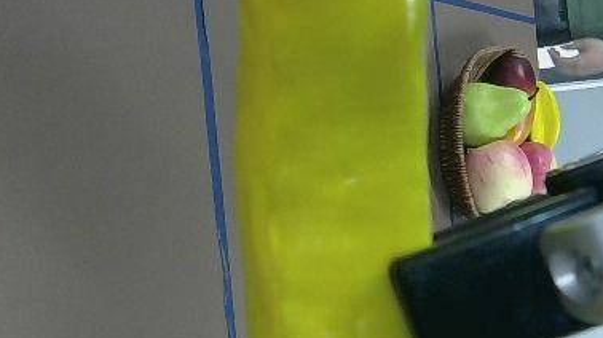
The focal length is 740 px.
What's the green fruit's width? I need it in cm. Something like 7.1 cm.
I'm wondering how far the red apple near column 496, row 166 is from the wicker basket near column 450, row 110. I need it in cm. ~8.0 cm
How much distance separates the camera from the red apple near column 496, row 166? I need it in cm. 81.6 cm from the camera.
